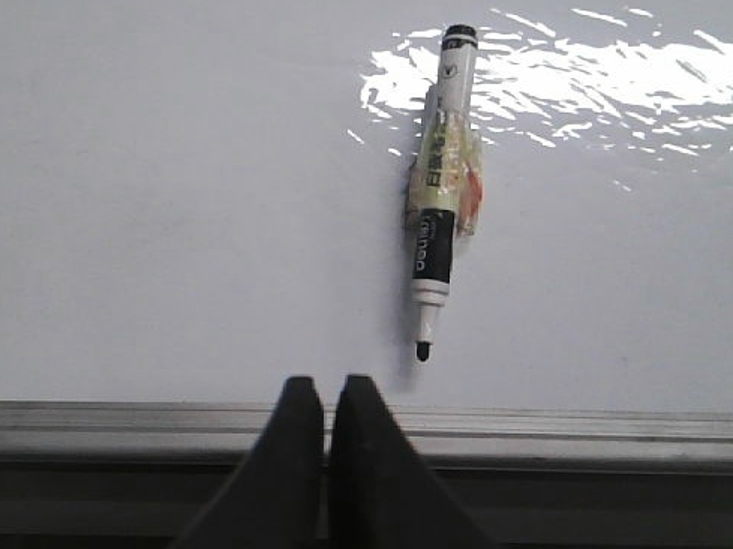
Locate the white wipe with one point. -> not visible
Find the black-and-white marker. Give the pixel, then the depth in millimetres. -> <436, 176>, 281 mm
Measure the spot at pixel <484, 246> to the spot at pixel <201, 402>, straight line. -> 125 mm
